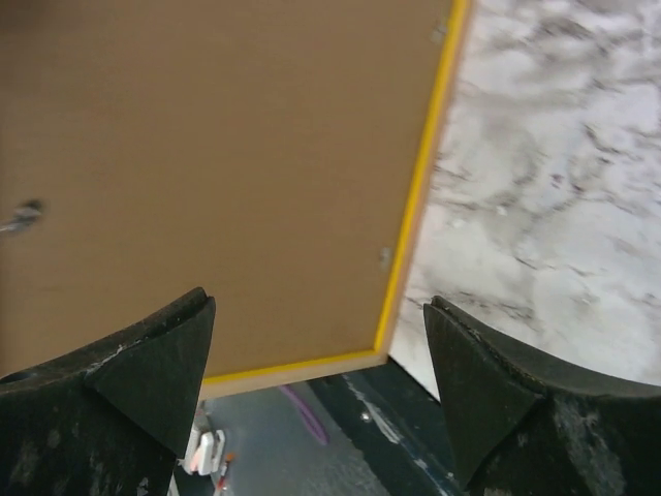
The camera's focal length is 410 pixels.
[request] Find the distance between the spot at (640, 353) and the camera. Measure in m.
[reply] 0.234 m
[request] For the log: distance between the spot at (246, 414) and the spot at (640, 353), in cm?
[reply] 65.2 cm
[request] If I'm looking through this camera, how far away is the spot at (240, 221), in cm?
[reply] 28.6 cm
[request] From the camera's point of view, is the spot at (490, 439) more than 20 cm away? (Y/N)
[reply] N
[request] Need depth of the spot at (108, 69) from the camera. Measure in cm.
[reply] 21.5 cm
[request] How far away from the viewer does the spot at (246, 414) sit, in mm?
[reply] 737 mm
